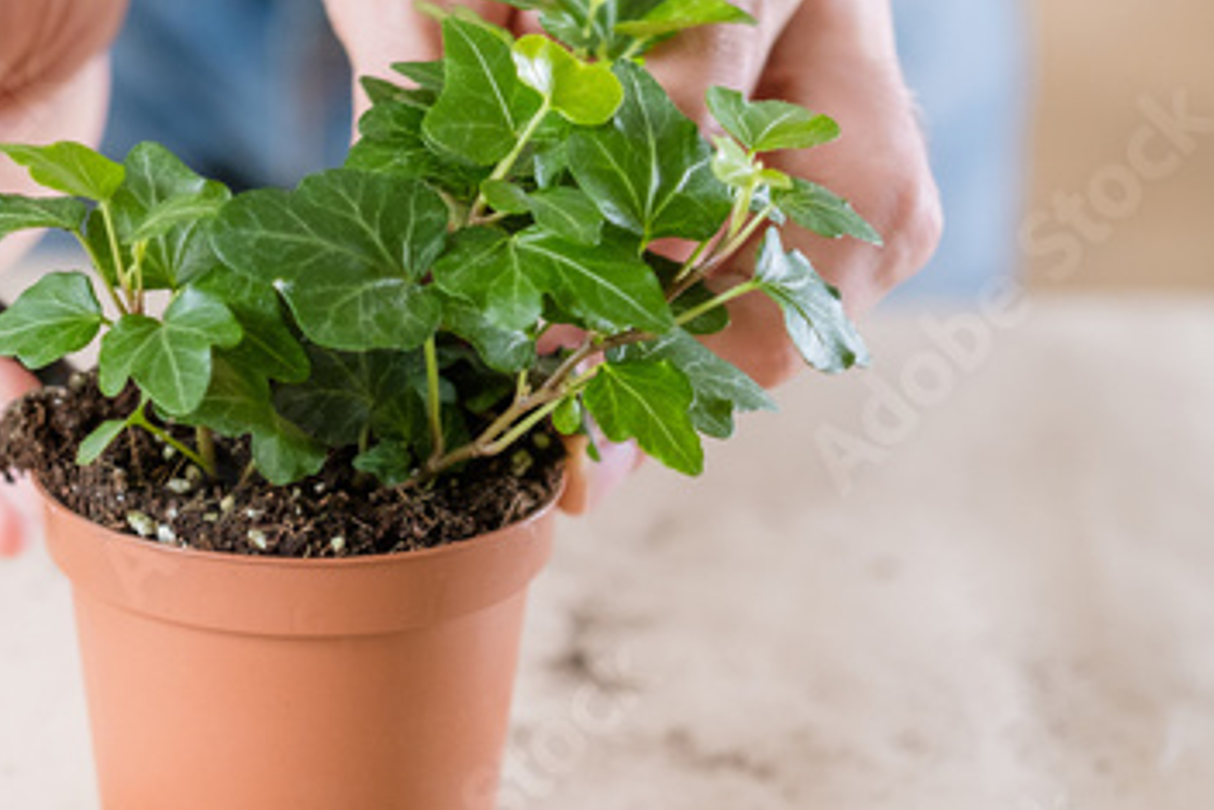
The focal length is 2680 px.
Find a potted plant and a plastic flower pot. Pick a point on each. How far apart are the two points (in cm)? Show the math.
Potted plant: at (377, 432), depth ≈ 47.3 cm
Plastic flower pot: at (298, 729), depth ≈ 47.7 cm
Difference across the image ≈ 5.5 cm
Depth difference = 47.7 - 47.3 = 0.4 cm
Straight-line distance = √(difference across the image² + depth difference²) = √(5.5² + 0.4²) = 5.5 cm
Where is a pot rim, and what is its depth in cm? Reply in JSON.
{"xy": [305, 567], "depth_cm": 45.5}
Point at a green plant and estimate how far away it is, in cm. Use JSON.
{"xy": [450, 253], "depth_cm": 44.1}
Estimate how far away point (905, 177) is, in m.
0.533
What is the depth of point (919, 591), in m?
0.638
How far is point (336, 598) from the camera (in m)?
0.460
